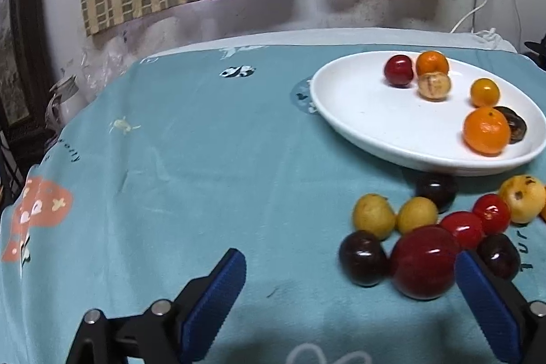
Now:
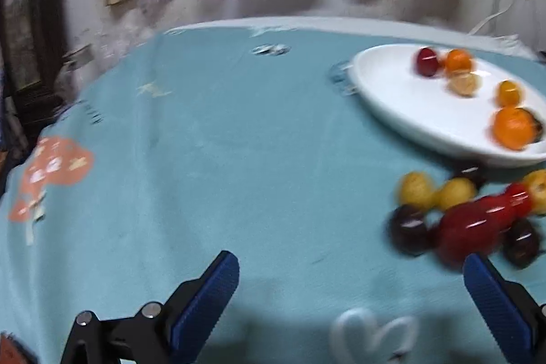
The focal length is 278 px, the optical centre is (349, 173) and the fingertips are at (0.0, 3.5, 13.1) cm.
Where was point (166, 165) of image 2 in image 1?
[134, 203]
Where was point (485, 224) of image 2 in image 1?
[448, 247]
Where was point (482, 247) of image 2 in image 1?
[444, 274]
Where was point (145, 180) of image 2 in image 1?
[114, 219]
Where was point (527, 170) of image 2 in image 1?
[504, 176]
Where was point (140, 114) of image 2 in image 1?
[112, 150]
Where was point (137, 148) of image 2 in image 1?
[109, 186]
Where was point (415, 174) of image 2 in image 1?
[370, 196]
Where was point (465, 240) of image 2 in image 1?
[424, 268]
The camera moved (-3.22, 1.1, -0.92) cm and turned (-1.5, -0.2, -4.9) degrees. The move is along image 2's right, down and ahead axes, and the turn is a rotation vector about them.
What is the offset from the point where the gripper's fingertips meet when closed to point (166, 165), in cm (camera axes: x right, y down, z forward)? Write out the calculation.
Match in image 1: (134, 203)
Lens distortion: too large to triangulate
Depth ~ 18.6 cm
Right of the camera ~ -14.5 cm
Down from the camera ~ -0.6 cm
Offset = (right, down, depth) - fingertips = (-14.5, -0.6, 18.6) - (0.0, 3.5, 13.1) = (-14.5, -4.1, 5.5) cm
Would the fingertips close on that exact spot? no
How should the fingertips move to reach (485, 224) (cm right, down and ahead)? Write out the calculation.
Match in image 1: (448, 247)
Lens distortion: too large to triangulate
Depth ~ 14.1 cm
Right of the camera ~ 7.6 cm
Down from the camera ~ 2.9 cm
Offset = (right, down, depth) - fingertips = (7.6, 2.9, 14.1) - (0.0, 3.5, 13.1) = (7.6, -0.6, 1.0) cm
Would the fingertips close on that exact spot? no
